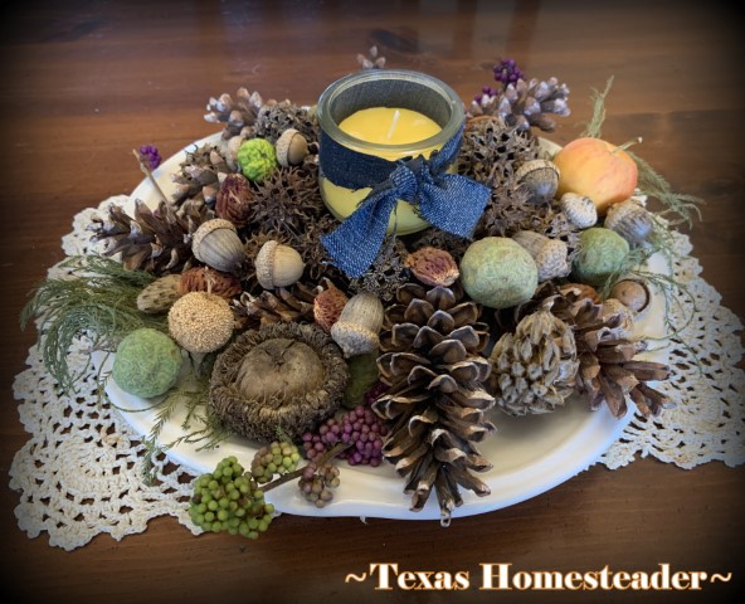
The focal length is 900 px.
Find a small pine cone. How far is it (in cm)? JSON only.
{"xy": [534, 365], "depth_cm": 40.9}
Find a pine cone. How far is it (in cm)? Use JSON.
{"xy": [436, 394], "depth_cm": 41.0}
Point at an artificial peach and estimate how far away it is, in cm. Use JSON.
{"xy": [597, 171], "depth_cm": 48.6}
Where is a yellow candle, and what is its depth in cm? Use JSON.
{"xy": [380, 146], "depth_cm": 42.0}
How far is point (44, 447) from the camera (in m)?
0.453
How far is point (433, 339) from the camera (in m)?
0.412
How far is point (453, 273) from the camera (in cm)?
42.5
